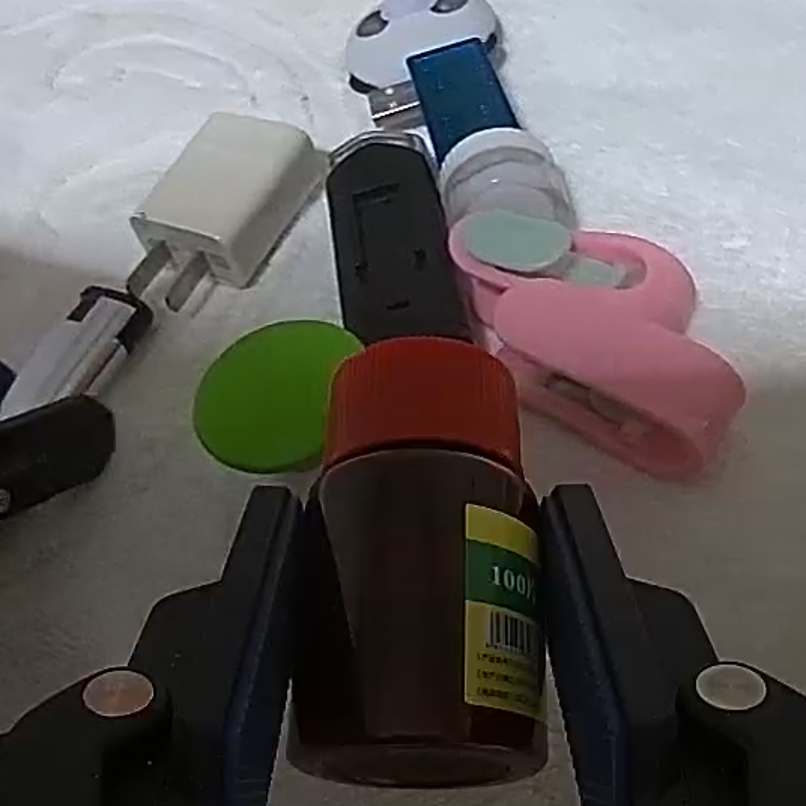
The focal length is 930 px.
Operator: Tap the red cap seen at column 403, row 390 on its right side, camera view. Does the red cap seen at column 403, row 390 end up closer or farther, relative to the pink clip seen at column 605, row 363?
(a) farther (b) closer
Robot: (a) farther
Operator: If a tool sweeps the brown bottle seen at column 420, row 579 leftward in the camera image, does the brown bottle seen at column 420, row 579 get closer to the pink clip seen at column 605, row 363?
(a) no (b) yes
Robot: (a) no
